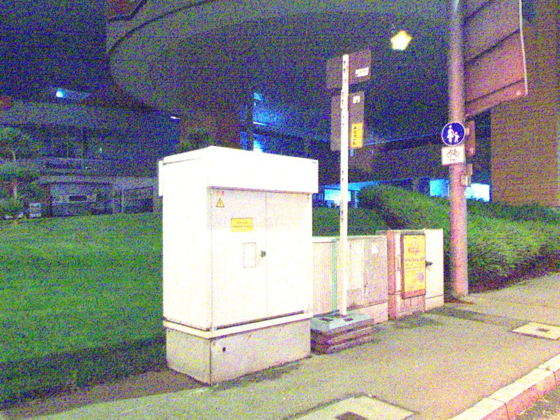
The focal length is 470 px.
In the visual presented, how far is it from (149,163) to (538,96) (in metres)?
39.2

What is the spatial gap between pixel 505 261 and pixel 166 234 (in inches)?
303

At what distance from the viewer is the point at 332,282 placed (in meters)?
5.55

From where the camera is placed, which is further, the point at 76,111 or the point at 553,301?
the point at 76,111

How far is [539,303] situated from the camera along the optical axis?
302 inches

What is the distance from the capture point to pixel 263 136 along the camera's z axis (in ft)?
214

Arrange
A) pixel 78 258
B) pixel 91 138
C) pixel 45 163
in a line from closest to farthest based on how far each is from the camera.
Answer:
pixel 78 258 → pixel 45 163 → pixel 91 138

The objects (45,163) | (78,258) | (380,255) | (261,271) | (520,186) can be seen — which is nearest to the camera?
(261,271)

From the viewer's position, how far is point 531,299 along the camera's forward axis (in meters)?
8.06

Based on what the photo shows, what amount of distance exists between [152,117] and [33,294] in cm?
5020

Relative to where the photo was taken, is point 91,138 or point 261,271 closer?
point 261,271

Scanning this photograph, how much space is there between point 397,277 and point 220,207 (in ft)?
11.5

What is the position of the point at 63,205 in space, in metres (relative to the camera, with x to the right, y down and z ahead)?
(-29.93, -0.59, 64.28)

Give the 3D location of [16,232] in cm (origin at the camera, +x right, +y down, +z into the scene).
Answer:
(-590, 49, 1035)

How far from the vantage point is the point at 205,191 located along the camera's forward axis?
3.90 m

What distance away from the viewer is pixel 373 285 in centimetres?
613

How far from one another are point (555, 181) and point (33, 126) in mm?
50625

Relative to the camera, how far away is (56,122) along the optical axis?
47.5 metres

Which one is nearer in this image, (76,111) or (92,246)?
(92,246)

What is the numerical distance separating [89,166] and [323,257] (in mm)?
47850

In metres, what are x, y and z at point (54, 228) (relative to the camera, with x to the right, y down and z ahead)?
(-5.38, 0.42, 11.08)

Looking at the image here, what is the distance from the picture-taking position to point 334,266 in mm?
5579

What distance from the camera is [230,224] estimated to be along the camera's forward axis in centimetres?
402
